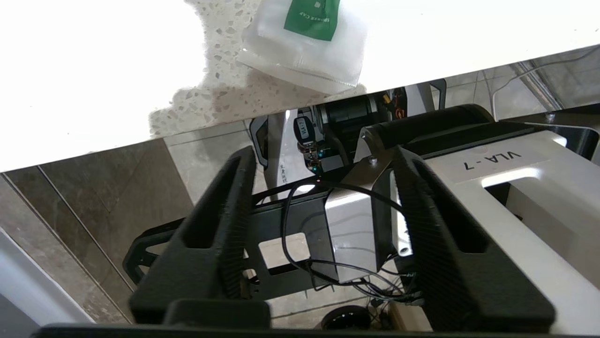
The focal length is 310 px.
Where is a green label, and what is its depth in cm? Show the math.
Location: (312, 16)
Endpoints: (286, 15), (337, 21)
Size in pixels = √((337 - 286)² + (21 - 15)²) = 51 px
True size ≈ 2.6 cm
Distance from the camera = focal length · true size / size in pixels = 310 · 2.6 / 51 = 15.8 cm
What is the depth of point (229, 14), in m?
0.16
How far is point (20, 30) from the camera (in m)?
0.15
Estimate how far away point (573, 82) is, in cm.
125.3
